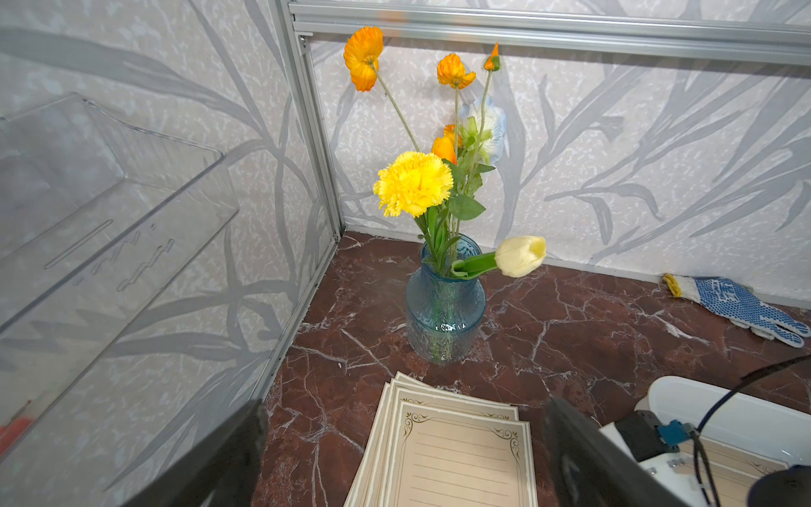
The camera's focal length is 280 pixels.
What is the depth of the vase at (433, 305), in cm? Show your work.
Real size ~ 11.3 cm
Edge pixels: (406, 294), (480, 324)
Size in the image = sqrt((480 - 406)**2 + (324 - 294)**2) = 80 px
Depth = focal length * real size / size in the image = 280 * 11.3 / 80 = 39.5 cm
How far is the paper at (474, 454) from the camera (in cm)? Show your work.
Real size ~ 19.8 cm
Edge pixels: (387, 454), (531, 454)
Size in the image = 531 - 387 = 144 px
Depth = focal length * real size / size in the image = 280 * 19.8 / 144 = 38.5 cm
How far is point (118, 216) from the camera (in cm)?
26.3
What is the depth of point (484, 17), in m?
0.36
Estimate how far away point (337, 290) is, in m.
0.57
